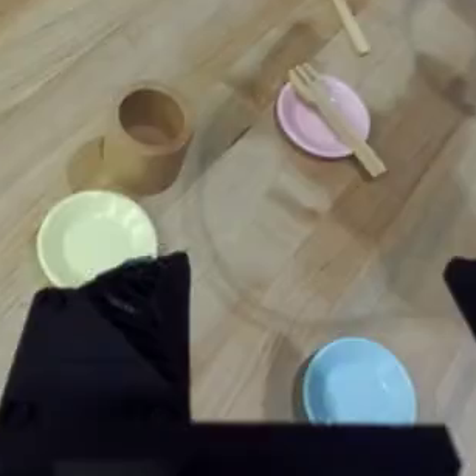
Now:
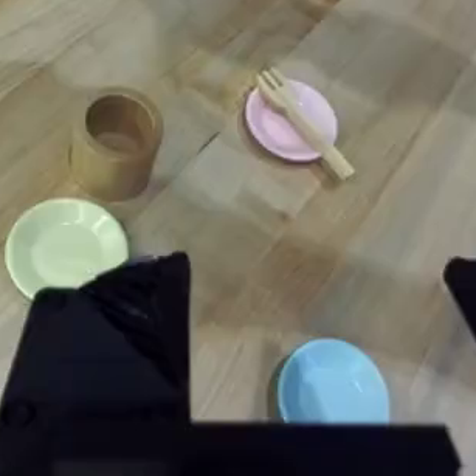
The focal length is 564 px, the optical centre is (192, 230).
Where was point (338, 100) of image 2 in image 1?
[371, 96]
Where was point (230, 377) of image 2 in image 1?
[256, 373]
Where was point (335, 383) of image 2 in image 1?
[361, 383]
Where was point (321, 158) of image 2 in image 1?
[353, 155]
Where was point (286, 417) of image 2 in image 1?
[311, 417]
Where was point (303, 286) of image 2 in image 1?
[331, 284]
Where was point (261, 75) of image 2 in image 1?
[294, 70]
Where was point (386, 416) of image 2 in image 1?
[413, 416]
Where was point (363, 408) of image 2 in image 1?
[389, 408]
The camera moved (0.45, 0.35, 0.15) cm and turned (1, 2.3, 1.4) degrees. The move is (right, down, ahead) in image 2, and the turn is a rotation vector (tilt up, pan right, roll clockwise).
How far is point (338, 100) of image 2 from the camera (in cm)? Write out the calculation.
In image 1: (371, 96)
Lens distortion: small
Without the rotation = (371, 96) rotated by (-1, -2.3, -1.4) degrees = (343, 104)
Parallax in x = 343 - 338 = 5 px, too small to triangulate
Estimated depth ≈ 49.9 cm
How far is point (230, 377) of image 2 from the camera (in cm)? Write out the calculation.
In image 1: (256, 373)
Lens distortion: small
Without the rotation = (256, 373) rotated by (-1, -2.3, -1.4) degrees = (237, 382)
Parallax in x = 237 - 230 = 7 px, too small to triangulate
Estimated depth ≈ 37.6 cm
